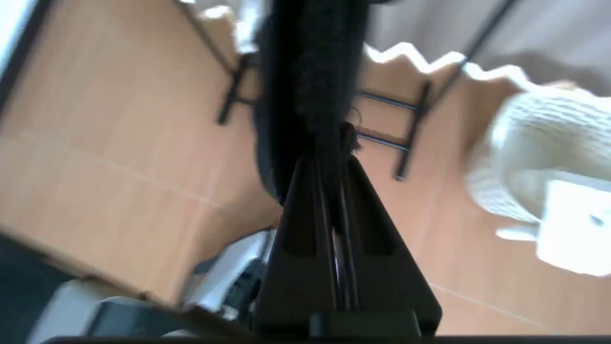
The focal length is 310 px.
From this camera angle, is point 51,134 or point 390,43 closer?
point 390,43

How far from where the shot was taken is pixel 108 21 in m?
1.494

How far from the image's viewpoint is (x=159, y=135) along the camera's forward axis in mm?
1356

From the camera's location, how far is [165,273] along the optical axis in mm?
1225

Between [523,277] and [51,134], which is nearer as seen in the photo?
[523,277]

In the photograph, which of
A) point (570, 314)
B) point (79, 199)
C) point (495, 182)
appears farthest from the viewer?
point (79, 199)

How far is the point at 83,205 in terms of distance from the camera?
131.8cm

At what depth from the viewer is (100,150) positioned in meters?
1.369

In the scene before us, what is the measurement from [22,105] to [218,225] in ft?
3.799

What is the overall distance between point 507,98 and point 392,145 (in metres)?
0.490

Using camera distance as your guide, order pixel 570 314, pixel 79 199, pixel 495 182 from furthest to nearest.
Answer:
pixel 79 199 > pixel 570 314 > pixel 495 182

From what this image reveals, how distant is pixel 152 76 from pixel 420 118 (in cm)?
119.1

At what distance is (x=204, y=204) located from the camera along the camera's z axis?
1.277 m

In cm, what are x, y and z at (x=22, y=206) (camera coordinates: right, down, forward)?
(-123.8, 14.9, 134.6)

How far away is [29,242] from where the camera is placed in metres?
1.308

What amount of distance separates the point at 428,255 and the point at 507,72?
2.420 feet

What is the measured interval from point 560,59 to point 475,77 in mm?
279

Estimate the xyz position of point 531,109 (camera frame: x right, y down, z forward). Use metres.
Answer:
(0.688, -0.192, 0.923)

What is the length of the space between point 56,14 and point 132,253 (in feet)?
4.217

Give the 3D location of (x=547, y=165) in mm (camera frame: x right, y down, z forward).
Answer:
(884, -26, 1106)

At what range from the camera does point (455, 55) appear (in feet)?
3.794

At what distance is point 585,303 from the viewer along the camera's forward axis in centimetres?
104.4
